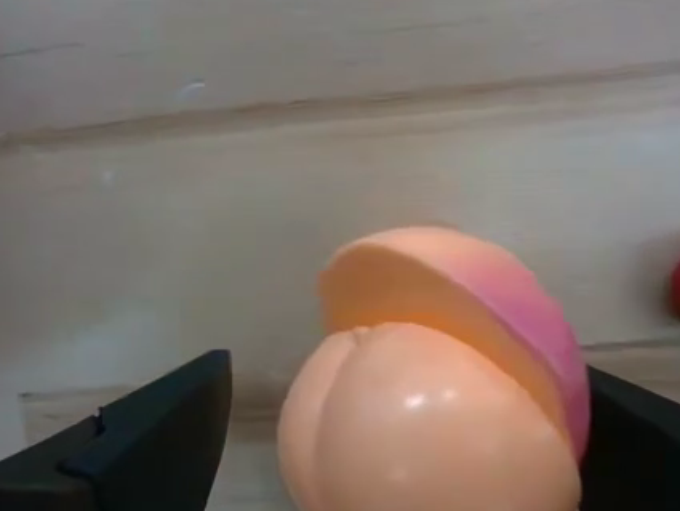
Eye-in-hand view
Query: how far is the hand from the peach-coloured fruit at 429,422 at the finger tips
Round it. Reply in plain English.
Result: Right now, the peach-coloured fruit at 429,422 is 4 cm from the gripper tips.
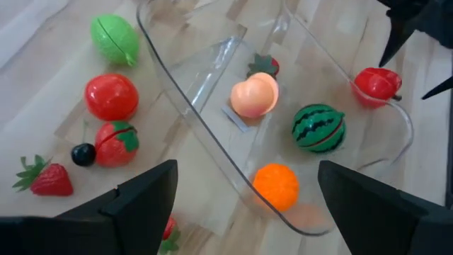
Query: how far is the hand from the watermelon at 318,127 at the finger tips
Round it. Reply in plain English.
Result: Right now, the watermelon at 318,127 is 17 cm from the gripper tips.
